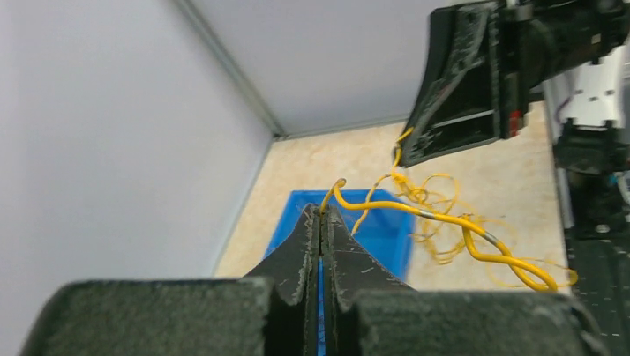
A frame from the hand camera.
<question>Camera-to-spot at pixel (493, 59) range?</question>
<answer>26.3 centimeters</answer>
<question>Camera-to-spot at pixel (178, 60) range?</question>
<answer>90.0 centimeters</answer>
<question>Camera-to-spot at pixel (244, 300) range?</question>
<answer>3.5 centimeters</answer>
